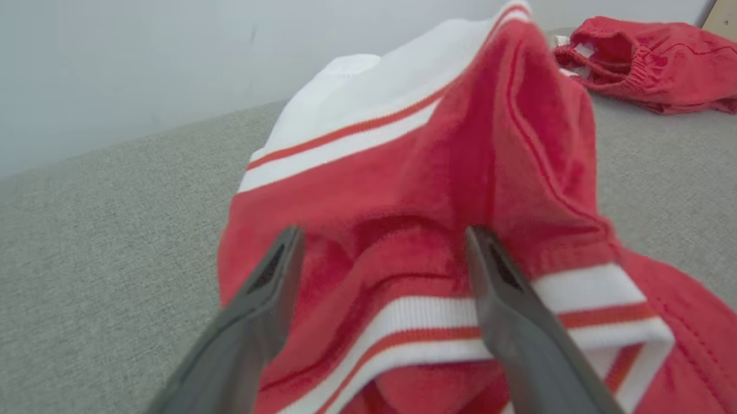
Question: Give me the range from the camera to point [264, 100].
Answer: 0.483m.

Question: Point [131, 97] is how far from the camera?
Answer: Its depth is about 0.394m.

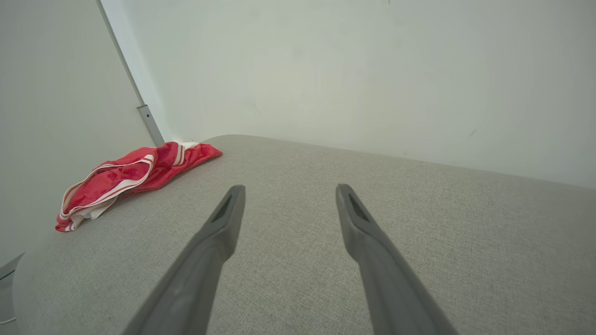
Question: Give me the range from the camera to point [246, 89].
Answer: 0.695m.

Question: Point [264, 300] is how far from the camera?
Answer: Its depth is about 0.199m.

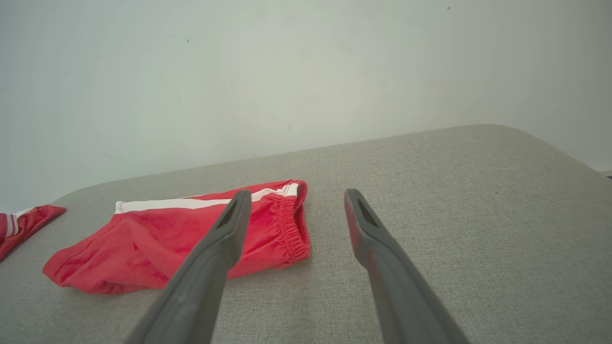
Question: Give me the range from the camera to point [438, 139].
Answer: 0.394m.

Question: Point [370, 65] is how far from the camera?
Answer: Its depth is about 0.515m.

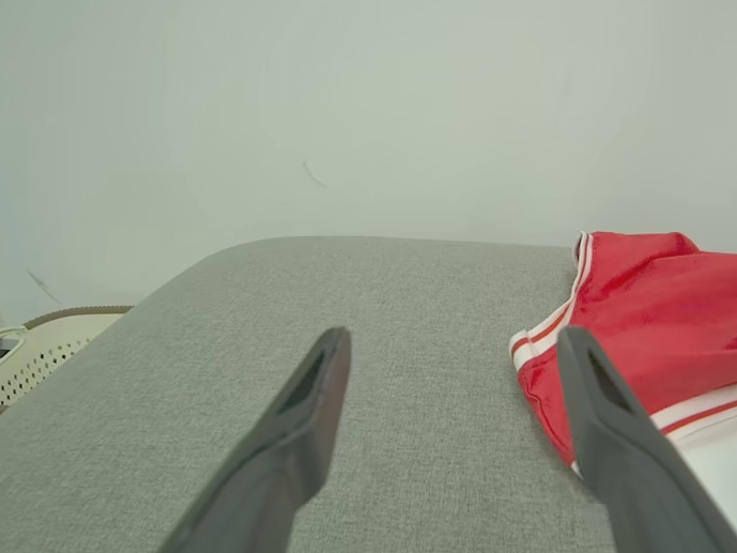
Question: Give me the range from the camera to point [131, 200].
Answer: 0.739m.

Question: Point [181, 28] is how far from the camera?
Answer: Its depth is about 0.630m.

